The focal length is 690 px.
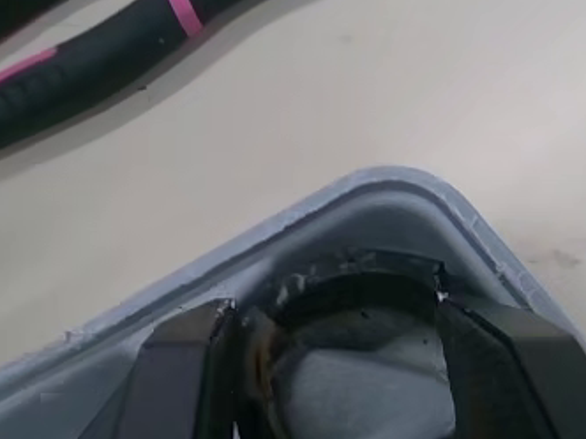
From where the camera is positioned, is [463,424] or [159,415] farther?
[463,424]

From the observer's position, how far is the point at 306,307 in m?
0.115

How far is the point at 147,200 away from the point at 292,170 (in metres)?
0.034

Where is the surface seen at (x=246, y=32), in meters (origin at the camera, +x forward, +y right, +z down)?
(0.179, -0.012, -0.047)

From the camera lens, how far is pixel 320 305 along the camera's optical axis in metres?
0.116

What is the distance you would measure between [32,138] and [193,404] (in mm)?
128

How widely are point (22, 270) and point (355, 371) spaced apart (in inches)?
3.31

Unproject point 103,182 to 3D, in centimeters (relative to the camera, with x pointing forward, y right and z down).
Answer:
(16.4, -4.5, -0.9)

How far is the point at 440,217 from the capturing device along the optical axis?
11.8cm

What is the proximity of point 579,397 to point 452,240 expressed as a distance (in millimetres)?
51

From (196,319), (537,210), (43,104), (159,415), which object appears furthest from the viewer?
(43,104)

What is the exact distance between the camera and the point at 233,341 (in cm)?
9.8

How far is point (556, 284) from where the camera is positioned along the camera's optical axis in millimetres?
126

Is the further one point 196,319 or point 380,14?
point 380,14

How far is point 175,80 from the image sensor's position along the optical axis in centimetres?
17.5

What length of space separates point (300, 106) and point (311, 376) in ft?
0.234

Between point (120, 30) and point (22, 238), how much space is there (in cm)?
5.3

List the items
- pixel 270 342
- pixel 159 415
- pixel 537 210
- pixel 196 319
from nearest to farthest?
1. pixel 159 415
2. pixel 196 319
3. pixel 270 342
4. pixel 537 210

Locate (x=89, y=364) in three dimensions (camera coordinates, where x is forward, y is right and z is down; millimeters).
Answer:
(115, -34, 24)

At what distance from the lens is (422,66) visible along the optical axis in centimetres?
16.1

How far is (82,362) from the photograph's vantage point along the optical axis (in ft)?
0.377

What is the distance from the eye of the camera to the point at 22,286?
0.153 metres

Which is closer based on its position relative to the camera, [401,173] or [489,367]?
[489,367]
